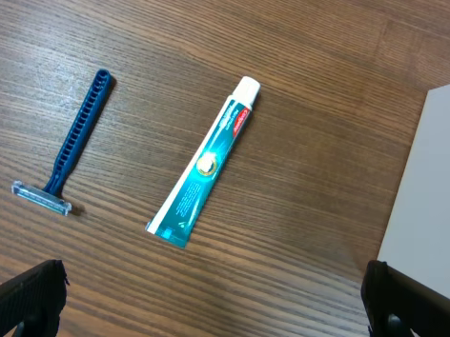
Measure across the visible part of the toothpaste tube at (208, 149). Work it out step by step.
Real size ≈ 14.2 cm
Endpoints: (164, 238), (245, 77)
Size in the image = √((245 − 164)² + (238 − 77)²) = 180 px
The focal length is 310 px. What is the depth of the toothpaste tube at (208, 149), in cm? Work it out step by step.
Distance = focal length × real size ÷ size in the image = 310 × 14.2 ÷ 180 = 24.5 cm
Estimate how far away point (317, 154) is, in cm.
26.6
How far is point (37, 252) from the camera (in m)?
0.239
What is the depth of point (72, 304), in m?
0.242
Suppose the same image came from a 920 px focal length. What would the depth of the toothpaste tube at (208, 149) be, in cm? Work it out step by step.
Distance = focal length × real size ÷ size in the image = 920 × 14.2 ÷ 180 = 72.6 cm
